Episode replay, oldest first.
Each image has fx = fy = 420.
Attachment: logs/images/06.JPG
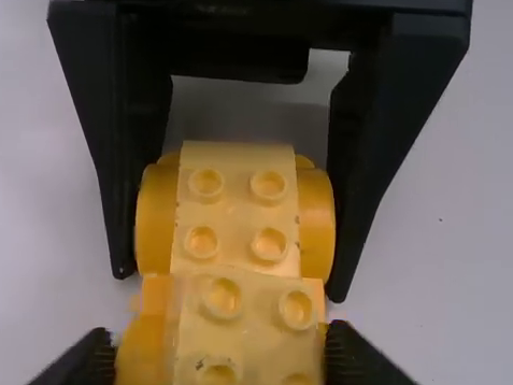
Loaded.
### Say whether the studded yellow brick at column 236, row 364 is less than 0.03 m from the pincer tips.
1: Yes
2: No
1

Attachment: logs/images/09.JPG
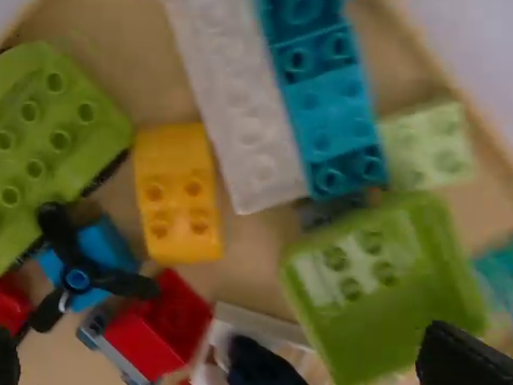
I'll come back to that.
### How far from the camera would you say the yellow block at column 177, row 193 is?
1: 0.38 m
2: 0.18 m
2

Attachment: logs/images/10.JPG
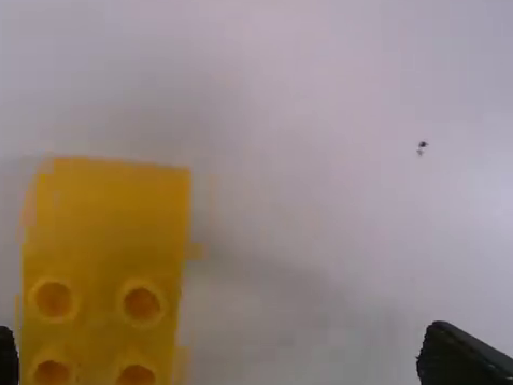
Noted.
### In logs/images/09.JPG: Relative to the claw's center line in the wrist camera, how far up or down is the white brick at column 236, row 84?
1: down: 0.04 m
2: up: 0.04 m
2

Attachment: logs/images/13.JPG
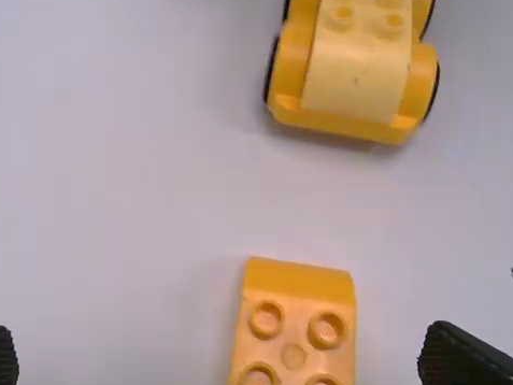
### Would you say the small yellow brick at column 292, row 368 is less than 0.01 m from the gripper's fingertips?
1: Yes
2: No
2

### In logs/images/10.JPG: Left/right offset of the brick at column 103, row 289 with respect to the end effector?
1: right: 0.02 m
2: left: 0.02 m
2

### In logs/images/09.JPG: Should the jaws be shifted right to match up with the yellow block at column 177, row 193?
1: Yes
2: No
2

